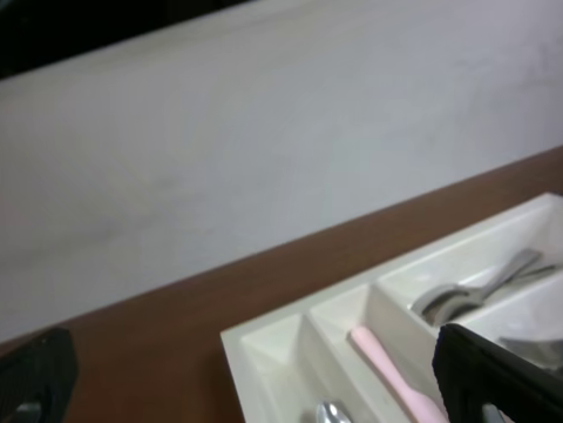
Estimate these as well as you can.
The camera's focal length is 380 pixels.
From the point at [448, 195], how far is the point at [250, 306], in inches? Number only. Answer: 15.4
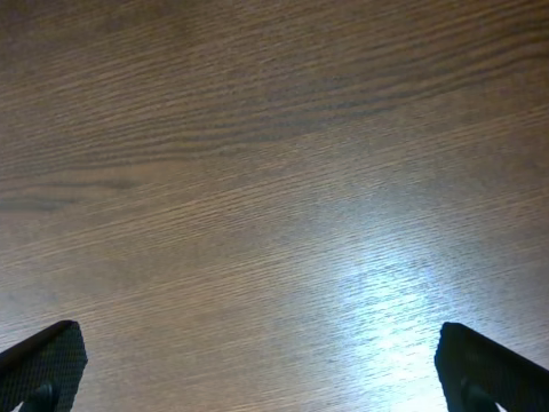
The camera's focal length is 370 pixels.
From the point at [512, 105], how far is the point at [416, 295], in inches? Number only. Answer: 5.3
